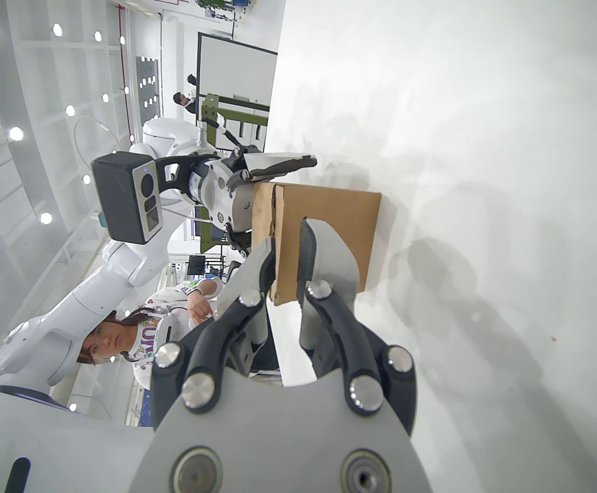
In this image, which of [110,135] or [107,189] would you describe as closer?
[107,189]

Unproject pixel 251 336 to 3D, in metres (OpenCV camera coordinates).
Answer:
(-0.018, 0.041, 0.086)

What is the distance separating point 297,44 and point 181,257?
5.62m

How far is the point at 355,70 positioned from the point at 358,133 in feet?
0.19

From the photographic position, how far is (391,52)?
15.2cm

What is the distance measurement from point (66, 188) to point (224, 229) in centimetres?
600.0

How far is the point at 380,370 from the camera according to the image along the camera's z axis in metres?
0.07

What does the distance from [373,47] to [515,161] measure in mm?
148

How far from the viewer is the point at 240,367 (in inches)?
3.18

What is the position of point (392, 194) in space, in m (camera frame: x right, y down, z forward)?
(0.066, -0.026, 0.152)

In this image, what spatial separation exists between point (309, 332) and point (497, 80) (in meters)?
0.14

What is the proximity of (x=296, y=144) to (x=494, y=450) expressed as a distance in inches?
13.69

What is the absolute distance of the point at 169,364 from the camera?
63 millimetres

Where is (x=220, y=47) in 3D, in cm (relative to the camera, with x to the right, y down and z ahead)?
(-39.2, -94.4, 109.1)

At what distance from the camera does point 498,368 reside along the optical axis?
0.09 m

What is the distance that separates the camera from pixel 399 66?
146mm

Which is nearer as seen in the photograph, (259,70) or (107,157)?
(107,157)

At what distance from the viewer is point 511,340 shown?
0.08 m

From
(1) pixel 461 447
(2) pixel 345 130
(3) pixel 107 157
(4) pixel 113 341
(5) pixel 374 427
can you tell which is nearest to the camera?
(5) pixel 374 427

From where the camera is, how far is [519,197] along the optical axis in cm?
8.4

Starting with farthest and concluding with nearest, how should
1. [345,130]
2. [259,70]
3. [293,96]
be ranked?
1. [259,70]
2. [293,96]
3. [345,130]

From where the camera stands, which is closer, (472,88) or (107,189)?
(472,88)

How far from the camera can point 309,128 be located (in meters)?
0.29
